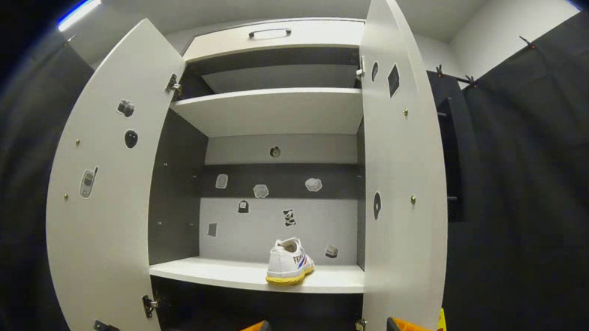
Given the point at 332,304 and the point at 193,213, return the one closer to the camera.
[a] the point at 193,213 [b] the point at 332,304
[b] the point at 332,304
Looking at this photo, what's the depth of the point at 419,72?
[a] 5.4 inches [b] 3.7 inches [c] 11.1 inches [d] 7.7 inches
[d] 7.7 inches
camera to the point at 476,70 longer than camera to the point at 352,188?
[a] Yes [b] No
[a] Yes
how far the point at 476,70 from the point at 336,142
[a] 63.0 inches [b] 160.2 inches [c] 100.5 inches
[a] 63.0 inches
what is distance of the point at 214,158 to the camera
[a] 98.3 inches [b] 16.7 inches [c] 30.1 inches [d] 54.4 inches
[c] 30.1 inches
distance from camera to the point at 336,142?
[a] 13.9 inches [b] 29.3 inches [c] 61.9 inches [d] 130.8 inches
[b] 29.3 inches
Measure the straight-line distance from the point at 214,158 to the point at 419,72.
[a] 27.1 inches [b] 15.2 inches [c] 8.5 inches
[a] 27.1 inches
